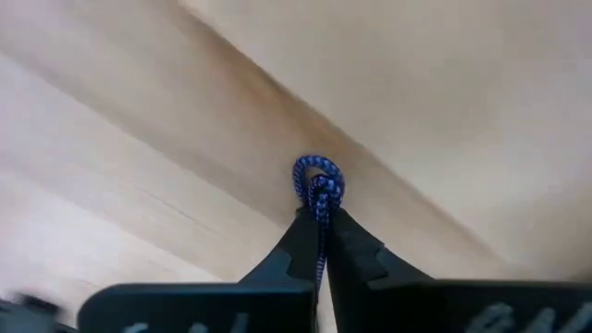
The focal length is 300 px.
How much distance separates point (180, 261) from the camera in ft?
0.441

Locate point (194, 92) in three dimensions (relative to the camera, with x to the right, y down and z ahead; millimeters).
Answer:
(-30, -23, 89)

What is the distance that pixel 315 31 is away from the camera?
0.078 m

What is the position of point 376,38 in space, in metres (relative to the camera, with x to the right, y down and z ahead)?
(0.022, -0.034, 0.077)

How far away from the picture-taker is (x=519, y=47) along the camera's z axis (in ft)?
0.249

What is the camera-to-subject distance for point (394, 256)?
0.069m

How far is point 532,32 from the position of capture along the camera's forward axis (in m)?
0.074

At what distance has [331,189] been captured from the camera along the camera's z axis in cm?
9.8

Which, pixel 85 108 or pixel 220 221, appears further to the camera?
pixel 220 221

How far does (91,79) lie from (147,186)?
0.134ft

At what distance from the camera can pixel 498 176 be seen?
97 millimetres

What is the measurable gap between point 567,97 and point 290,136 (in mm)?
78

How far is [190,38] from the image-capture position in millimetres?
81

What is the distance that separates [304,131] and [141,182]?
0.213 ft

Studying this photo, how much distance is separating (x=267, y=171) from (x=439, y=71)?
60 millimetres

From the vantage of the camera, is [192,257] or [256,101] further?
[192,257]

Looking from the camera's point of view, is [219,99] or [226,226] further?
[226,226]

